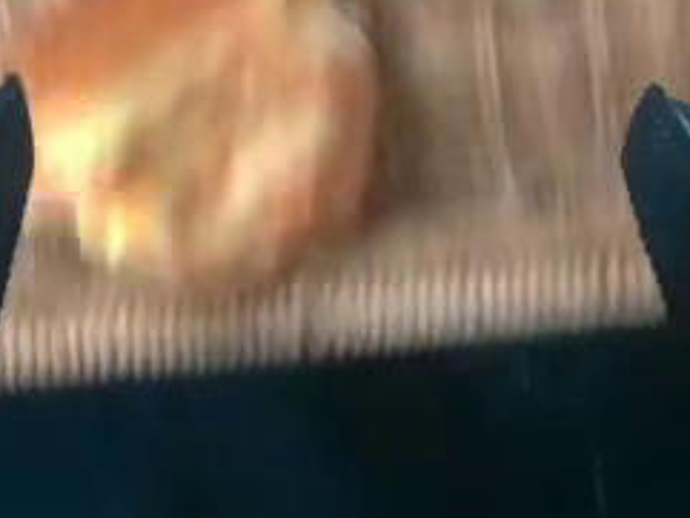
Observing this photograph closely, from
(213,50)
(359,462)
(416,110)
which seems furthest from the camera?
(359,462)

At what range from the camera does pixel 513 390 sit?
0.26 m

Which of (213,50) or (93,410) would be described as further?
(93,410)

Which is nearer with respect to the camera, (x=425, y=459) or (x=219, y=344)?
(x=219, y=344)

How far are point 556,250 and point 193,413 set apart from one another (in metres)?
0.11

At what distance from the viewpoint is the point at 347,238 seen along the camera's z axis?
18.9 cm

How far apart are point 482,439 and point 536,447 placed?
0.049 ft

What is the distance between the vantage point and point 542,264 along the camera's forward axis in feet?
0.59

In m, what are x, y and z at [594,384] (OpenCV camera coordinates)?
(0.065, 0.033, 0.259)

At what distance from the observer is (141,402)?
245mm

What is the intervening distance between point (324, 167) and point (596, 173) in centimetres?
10.2

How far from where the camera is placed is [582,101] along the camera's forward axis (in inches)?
9.35

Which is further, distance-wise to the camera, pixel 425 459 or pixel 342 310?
pixel 425 459

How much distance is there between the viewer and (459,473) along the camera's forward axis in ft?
0.85

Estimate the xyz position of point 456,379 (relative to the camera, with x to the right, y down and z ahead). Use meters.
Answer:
(0.029, 0.031, 0.254)

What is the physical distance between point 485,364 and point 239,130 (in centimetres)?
11.9

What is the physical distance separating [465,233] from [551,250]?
0.100 ft

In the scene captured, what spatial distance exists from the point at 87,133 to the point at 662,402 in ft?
0.58

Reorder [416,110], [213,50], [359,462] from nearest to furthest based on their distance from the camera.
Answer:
1. [213,50]
2. [416,110]
3. [359,462]

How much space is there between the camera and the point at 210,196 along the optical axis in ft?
0.53

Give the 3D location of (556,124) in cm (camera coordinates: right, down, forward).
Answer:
(5.3, -3.4, 23.8)

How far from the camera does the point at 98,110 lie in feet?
0.51

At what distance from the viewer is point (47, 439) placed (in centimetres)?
24.3
